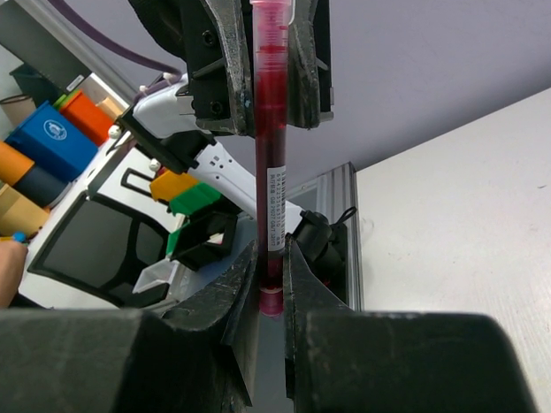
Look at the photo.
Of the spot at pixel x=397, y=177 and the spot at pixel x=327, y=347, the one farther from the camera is the spot at pixel x=397, y=177.
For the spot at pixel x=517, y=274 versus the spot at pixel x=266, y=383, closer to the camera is the spot at pixel x=517, y=274.
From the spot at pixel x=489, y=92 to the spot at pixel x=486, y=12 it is 15.7 cm.
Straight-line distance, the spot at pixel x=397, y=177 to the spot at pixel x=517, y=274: 31.5 cm.
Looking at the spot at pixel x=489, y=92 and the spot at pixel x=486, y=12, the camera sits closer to the spot at pixel x=486, y=12.
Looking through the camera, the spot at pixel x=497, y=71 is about 65.1 cm away.
